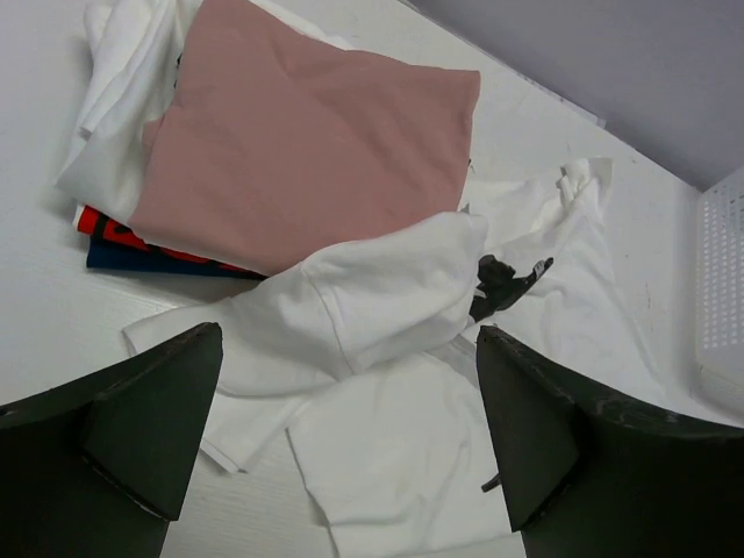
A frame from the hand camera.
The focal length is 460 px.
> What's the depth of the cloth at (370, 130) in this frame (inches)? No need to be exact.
The depth is 14 inches.
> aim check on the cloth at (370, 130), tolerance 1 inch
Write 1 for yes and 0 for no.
0
